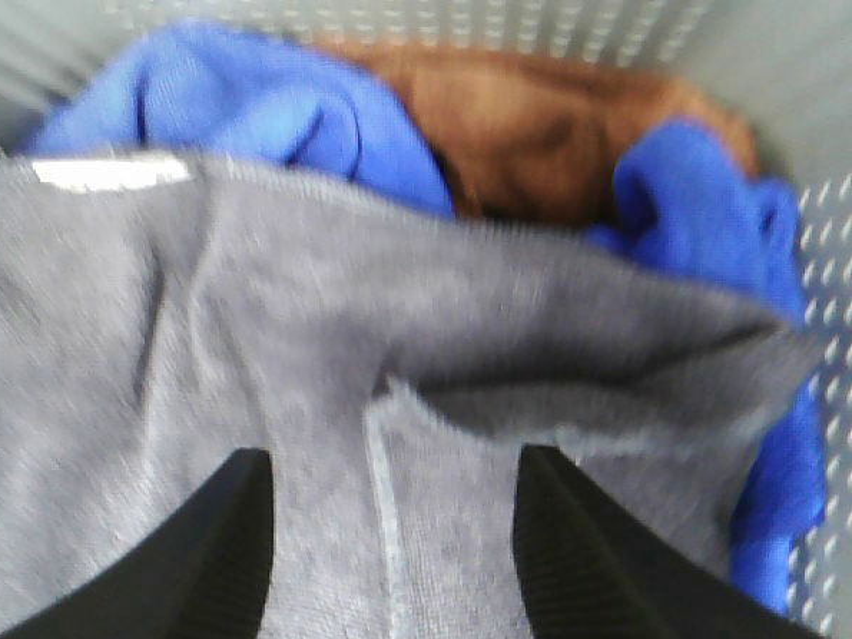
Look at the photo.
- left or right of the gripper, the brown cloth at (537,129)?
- Right.
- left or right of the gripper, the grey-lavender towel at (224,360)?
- Left.
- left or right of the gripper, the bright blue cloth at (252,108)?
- Left.
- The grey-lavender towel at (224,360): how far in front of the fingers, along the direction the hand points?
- About 7.4 cm.
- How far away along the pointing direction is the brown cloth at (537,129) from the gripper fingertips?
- About 12.5 cm.
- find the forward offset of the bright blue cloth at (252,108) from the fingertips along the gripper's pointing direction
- About 11.0 cm.
